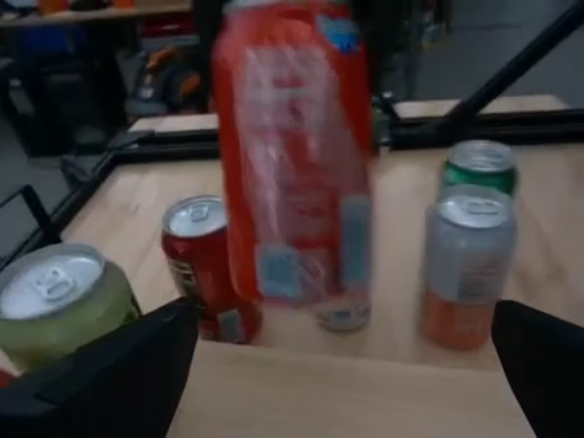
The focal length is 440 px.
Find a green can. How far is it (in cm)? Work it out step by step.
Position in the image: (478, 165)
Endpoints: (443, 164), (515, 169)
Size in the image = sqrt((515 - 443)^2 + (169 - 164)^2) = 72 px
Physical size: about 5.5 cm
Distance = focal length * physical size / size in the image = 440 * 5.5 / 72 = 33.6 cm
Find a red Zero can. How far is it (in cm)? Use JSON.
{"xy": [195, 216], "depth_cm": 32.6}
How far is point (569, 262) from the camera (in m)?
0.43
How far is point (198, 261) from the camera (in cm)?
31.4
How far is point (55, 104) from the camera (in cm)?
253.3
